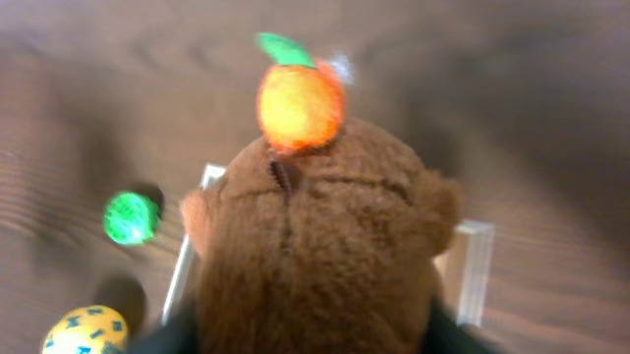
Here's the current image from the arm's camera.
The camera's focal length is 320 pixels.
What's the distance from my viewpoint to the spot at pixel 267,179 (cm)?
8 centimeters.

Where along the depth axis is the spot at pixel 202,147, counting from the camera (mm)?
353 millimeters.

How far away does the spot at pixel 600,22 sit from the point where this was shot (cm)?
29 centimeters.

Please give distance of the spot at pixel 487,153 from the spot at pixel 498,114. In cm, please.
4 centimeters.

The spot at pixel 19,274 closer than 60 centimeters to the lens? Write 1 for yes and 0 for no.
1

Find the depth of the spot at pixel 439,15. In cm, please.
32 centimeters.

